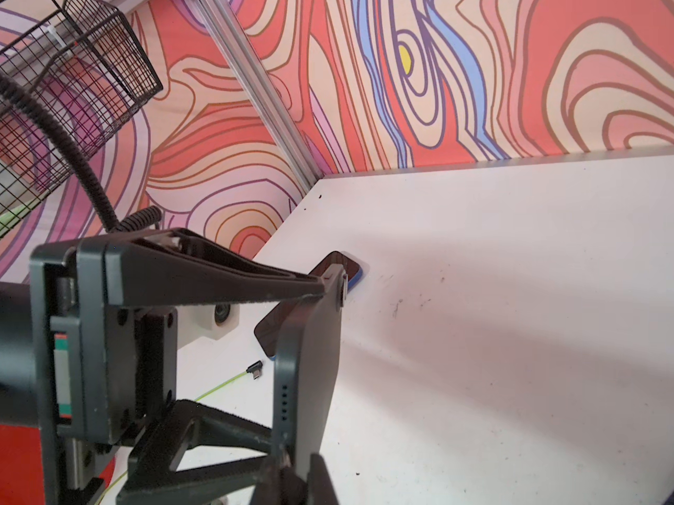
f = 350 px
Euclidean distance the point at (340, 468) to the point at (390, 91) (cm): 44.4
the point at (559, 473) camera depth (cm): 21.7
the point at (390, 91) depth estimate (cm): 51.3
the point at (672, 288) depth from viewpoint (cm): 26.6
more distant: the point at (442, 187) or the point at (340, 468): point at (442, 187)
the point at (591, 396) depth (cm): 23.9
